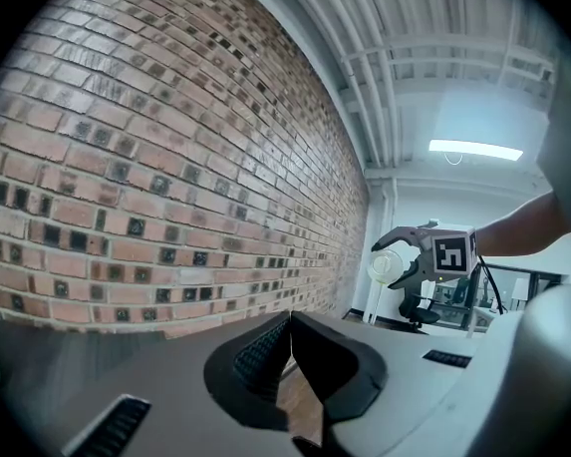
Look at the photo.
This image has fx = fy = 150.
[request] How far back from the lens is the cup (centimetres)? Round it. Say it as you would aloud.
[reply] twenty-nine centimetres
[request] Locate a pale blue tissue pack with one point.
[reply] no pale blue tissue pack visible
